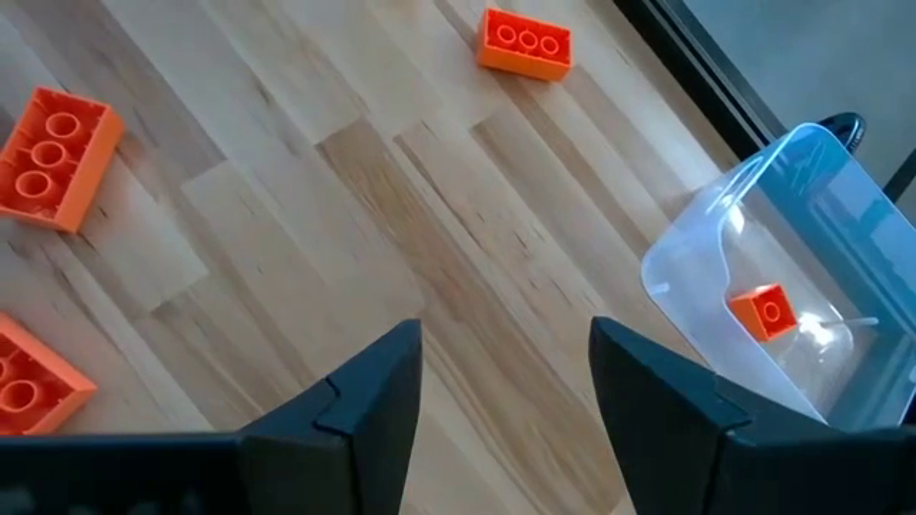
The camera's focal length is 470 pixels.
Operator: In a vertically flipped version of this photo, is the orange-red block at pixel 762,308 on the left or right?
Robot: right
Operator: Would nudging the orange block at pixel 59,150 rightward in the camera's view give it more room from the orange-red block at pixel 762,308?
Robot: no
